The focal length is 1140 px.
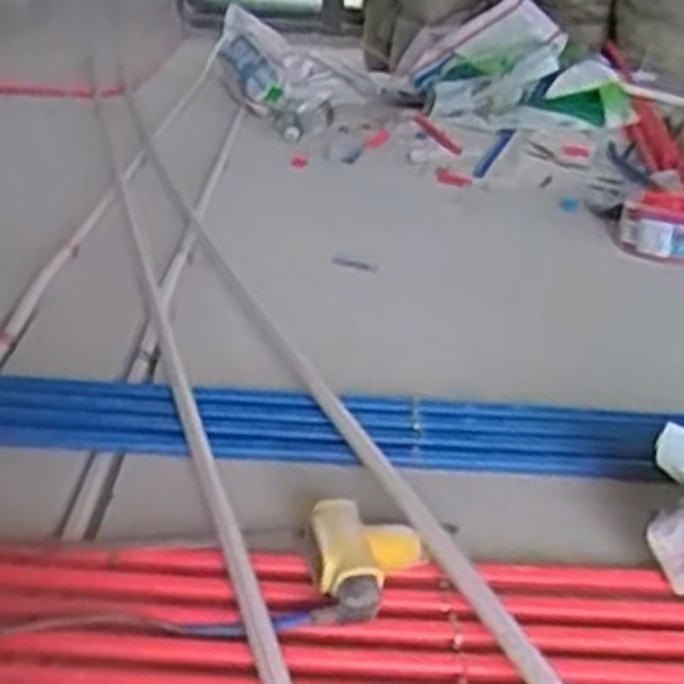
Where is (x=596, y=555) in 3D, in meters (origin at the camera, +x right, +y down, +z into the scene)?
(0.240, 0.201, 1.075)

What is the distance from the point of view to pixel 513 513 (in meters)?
1.142

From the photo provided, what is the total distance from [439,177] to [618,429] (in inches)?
54.44

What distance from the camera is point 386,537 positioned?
942mm

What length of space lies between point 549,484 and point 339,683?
1.312 feet

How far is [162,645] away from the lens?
2.829ft

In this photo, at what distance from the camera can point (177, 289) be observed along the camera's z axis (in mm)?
1824

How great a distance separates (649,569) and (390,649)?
0.911ft

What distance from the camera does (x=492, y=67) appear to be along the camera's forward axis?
2.704 m

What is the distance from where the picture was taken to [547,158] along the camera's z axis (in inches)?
102.86

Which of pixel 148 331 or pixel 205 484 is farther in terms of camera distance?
pixel 148 331

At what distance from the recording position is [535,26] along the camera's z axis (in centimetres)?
272.8

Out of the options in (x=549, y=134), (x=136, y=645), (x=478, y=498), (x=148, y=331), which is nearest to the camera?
(x=136, y=645)

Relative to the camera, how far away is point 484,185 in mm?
2409

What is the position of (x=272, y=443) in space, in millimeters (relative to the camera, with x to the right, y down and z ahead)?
(-73, 106, 1192)

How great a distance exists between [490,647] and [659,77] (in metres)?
2.207

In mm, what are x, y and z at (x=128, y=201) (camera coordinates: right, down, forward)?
(-397, -262, 2107)

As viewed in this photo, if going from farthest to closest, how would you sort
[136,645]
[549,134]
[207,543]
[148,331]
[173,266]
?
[549,134] > [173,266] > [148,331] > [207,543] > [136,645]

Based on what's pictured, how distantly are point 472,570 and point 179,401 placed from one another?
44.6cm

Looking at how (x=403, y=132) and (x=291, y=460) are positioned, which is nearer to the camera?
(x=291, y=460)

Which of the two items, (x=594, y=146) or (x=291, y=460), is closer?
(x=291, y=460)

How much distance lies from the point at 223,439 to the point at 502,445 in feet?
0.994

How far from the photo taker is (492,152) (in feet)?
8.097
